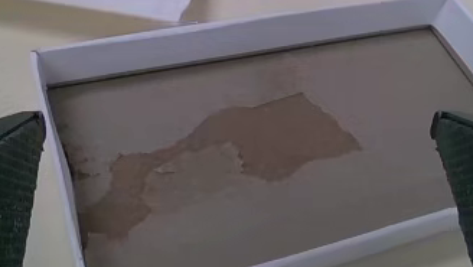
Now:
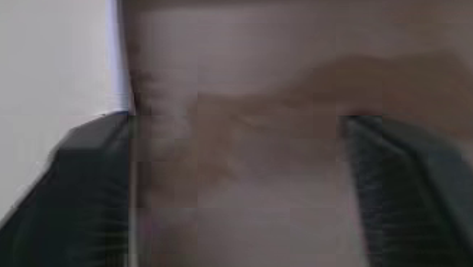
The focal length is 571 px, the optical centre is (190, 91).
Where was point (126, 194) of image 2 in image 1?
on the gripper
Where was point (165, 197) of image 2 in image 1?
moved
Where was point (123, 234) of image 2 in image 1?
on the gripper
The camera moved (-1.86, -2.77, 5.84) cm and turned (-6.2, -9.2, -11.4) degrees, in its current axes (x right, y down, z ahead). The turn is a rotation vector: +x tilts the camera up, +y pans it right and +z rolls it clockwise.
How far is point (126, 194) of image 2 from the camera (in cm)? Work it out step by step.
Match in image 1: it moves with the camera, so can't triangulate
Estimated depth ≈ 8.8 cm
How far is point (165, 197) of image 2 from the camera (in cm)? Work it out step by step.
Match in image 1: it moved, so can't triangulate
Estimated depth ≈ 13.1 cm
